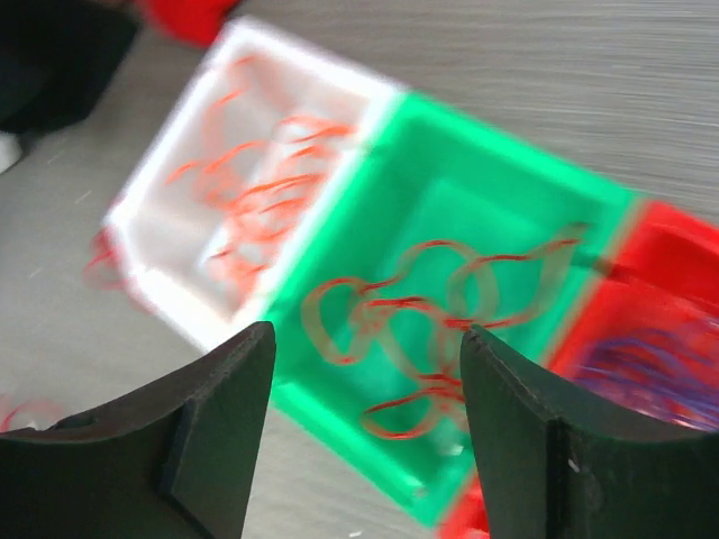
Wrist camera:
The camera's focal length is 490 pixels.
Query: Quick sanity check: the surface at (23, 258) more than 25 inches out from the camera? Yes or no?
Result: no
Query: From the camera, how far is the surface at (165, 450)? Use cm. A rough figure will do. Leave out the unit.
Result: 7
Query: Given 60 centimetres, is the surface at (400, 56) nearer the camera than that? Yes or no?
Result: yes
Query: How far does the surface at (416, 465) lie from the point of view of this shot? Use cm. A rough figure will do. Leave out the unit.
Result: 24
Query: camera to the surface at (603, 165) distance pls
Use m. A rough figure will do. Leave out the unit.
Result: 0.28
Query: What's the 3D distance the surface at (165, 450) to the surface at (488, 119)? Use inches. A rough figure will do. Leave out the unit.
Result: 11
